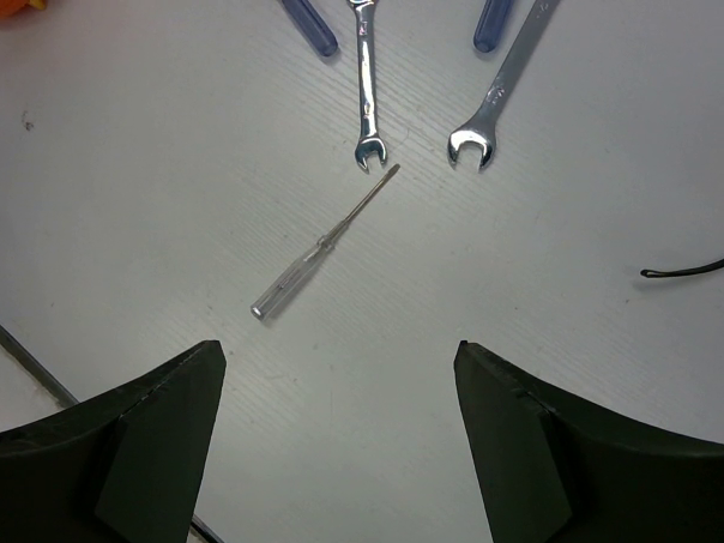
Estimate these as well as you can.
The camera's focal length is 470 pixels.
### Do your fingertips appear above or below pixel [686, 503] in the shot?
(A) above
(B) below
A

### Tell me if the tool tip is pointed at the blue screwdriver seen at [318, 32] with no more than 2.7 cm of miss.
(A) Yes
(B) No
A

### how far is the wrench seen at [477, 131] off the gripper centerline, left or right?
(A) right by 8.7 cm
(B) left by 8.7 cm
A

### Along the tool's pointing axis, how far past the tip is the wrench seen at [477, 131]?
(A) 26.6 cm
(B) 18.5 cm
B

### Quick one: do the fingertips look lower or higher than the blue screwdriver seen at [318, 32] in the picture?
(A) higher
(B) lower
B

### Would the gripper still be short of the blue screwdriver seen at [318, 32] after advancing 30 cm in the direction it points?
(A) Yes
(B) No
B

